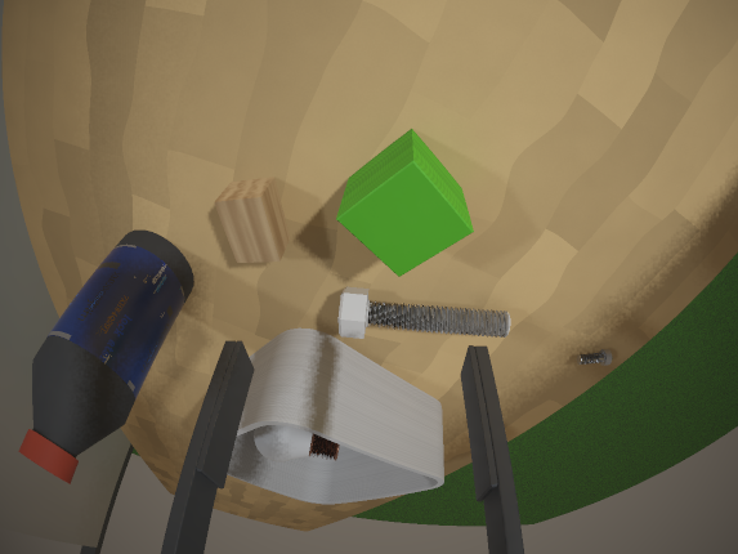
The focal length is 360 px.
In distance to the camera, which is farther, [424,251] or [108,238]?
[108,238]

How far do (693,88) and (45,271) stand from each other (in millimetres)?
462

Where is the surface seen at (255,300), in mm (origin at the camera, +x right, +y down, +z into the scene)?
(-72, 15, 217)

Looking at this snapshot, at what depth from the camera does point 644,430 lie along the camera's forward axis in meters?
1.851

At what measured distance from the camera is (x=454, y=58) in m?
0.117

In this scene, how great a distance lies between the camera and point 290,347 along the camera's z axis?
0.220m

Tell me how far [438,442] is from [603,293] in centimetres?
16.3

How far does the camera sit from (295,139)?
5.75 inches

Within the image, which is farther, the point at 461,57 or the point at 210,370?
the point at 210,370

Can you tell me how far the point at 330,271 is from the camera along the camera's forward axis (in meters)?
0.195

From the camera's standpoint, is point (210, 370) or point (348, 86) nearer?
point (348, 86)

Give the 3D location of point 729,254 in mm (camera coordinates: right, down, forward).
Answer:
(247, -16, 154)

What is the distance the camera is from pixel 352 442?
19.5cm

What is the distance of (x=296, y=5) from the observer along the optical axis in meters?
0.107

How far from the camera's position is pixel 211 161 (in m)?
0.155

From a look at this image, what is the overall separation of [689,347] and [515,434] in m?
1.673

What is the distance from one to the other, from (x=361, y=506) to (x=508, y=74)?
725 mm
